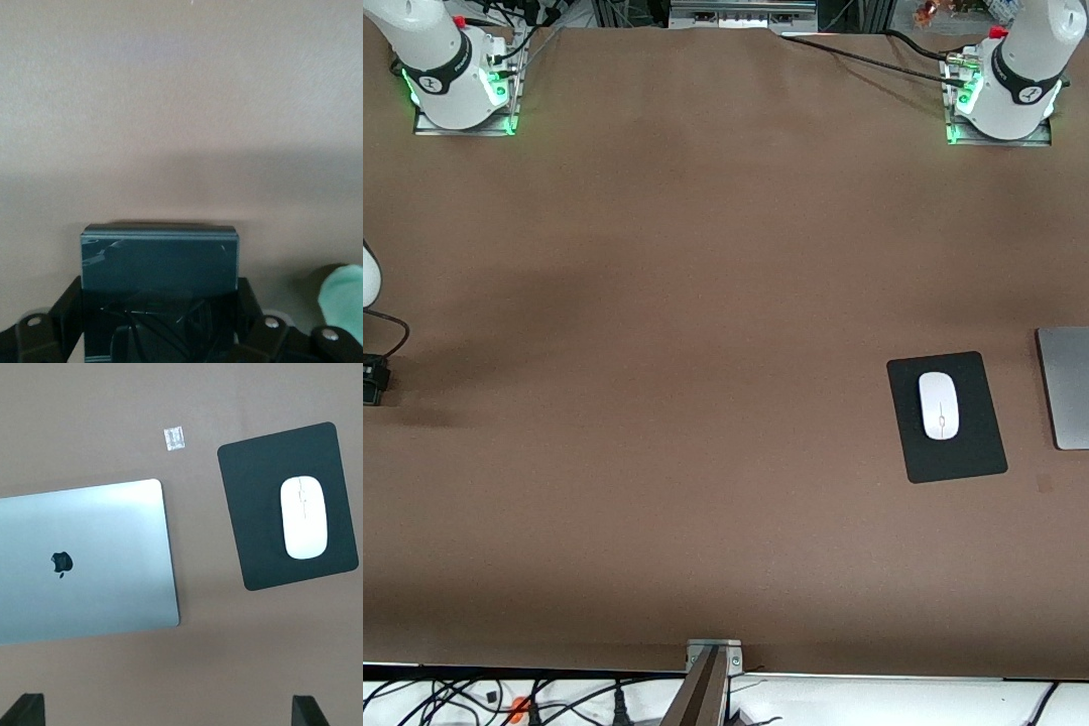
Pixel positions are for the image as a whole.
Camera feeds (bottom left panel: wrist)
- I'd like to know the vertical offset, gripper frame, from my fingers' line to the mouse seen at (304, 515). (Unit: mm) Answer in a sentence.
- Viewed through the wrist-mounted camera, the mouse seen at (304, 515) is displaced vertically from the gripper's boresight by 69 mm up.
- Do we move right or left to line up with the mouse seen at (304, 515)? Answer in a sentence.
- Relative to the end effector, the mouse seen at (304, 515) falls on the right.
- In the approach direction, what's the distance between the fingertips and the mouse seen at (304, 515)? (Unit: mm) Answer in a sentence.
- In the gripper's forward direction, the gap from the tips to the mouse seen at (304, 515) measures 409 mm.
